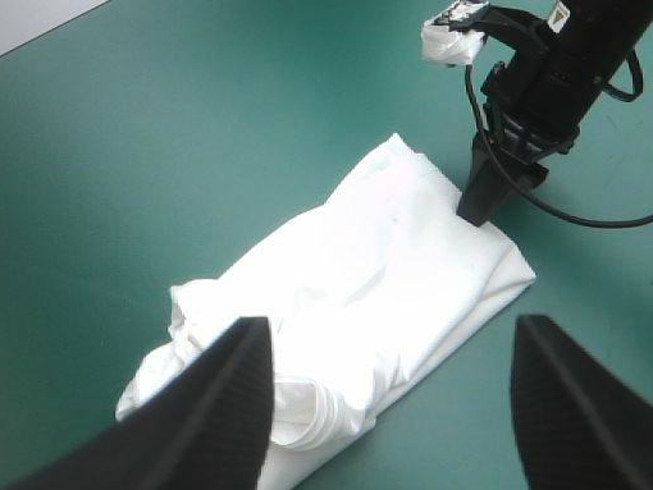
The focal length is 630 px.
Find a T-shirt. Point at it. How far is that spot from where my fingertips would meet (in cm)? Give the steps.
Where the fingertips would meet: at (400, 359), depth ≈ 12.0 cm
T-shirt: at (359, 276), depth ≈ 47.4 cm
Ahead = object depth - fingertip depth = 47.4 - 12.0 = 35.4 cm
Right of the fingertips ≈ -2.6 cm
Down from the fingertips ≈ 3.1 cm
Straight-line distance = sqrt(ahead^2 + right^2 + down^2) = sqrt(35.4^2 + (-2.6)^2 + 3.1^2) = 35.6 cm
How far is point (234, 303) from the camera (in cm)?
45.2
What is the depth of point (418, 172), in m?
0.519
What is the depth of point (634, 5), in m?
0.338
